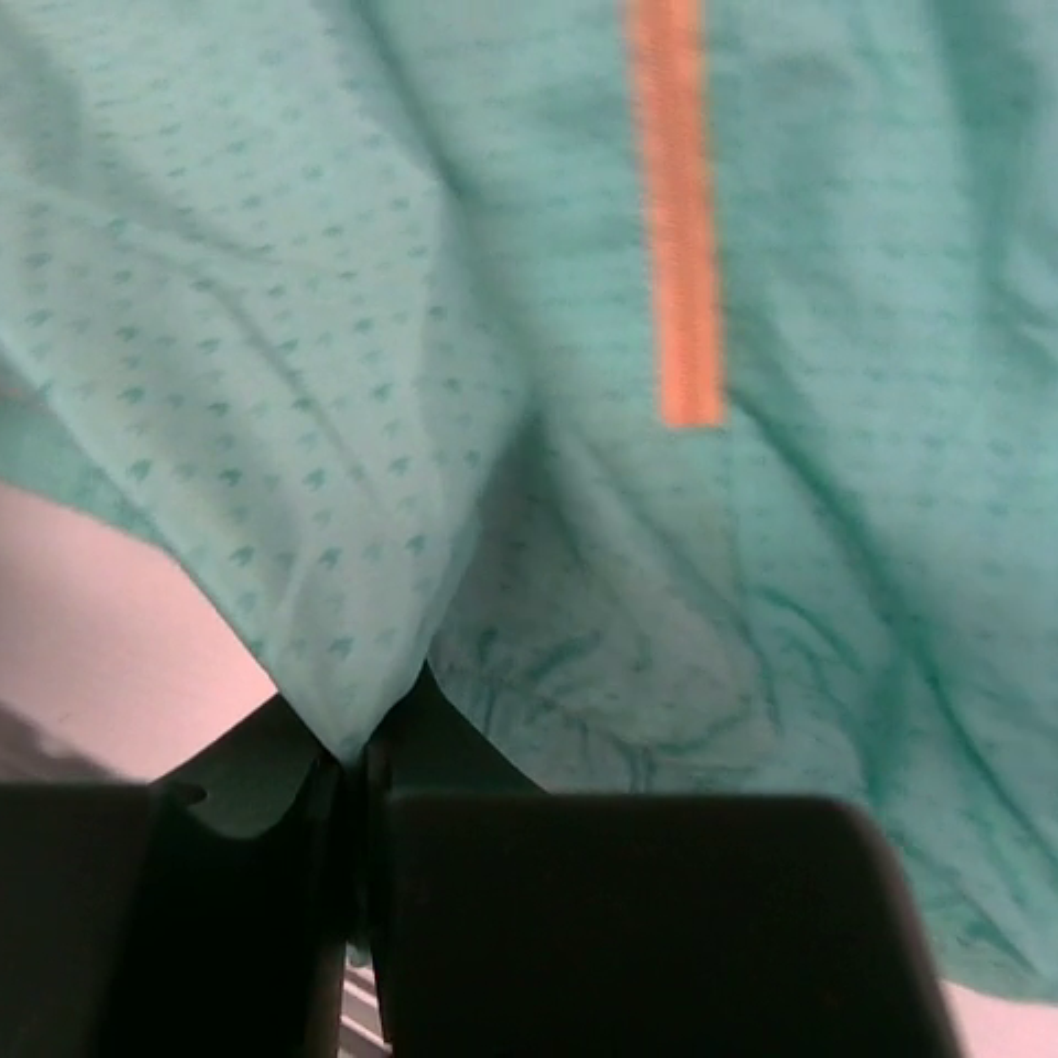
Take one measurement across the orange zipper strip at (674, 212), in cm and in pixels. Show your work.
Physical size ≈ 1.1 cm
Opposite edges: (646, 214), (710, 211)
Apparent size = sqrt((710 - 646)^2 + (214 - 211)^2) = 64 px
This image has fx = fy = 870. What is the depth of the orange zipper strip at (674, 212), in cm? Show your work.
Depth = focal length * physical size / apparent size = 870 * 1.1 / 64 = 15.0 cm
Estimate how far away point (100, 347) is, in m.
0.14
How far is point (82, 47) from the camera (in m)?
0.17
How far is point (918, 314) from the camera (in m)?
0.14
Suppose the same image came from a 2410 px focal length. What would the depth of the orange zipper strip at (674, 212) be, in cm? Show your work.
Depth = focal length * physical size / apparent size = 2410 * 1.1 / 64 = 41.4 cm
